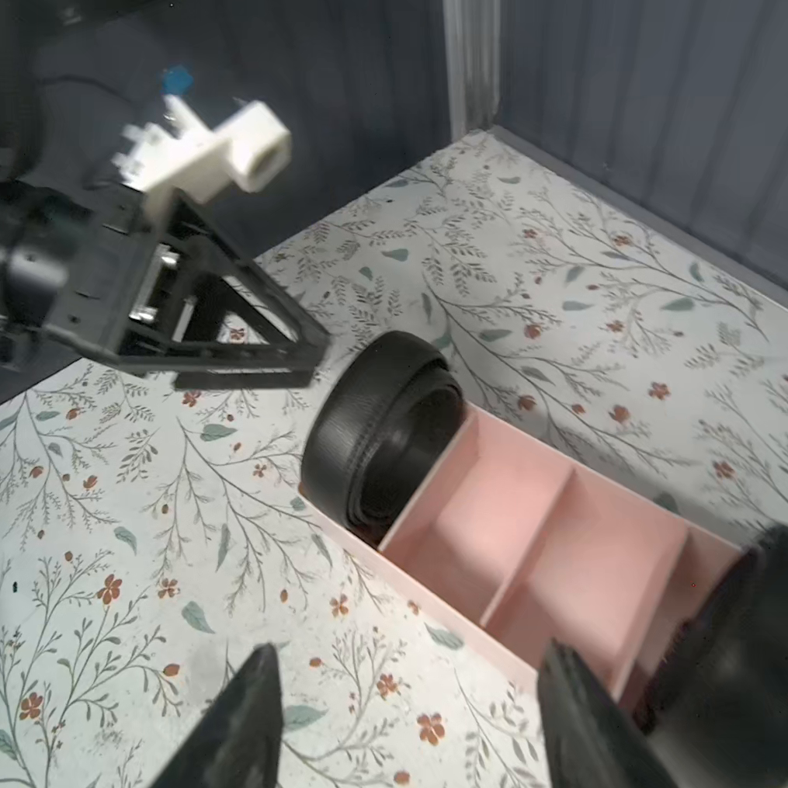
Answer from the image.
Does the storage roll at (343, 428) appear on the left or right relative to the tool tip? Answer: left
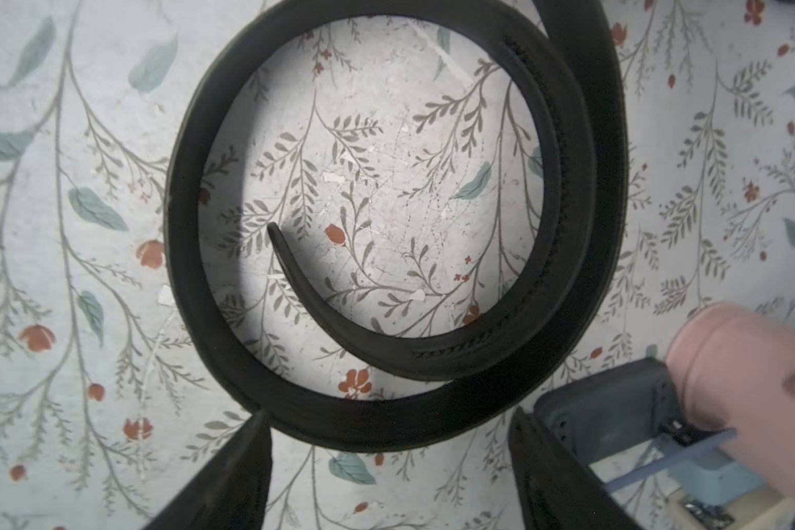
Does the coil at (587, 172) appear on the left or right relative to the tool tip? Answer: right
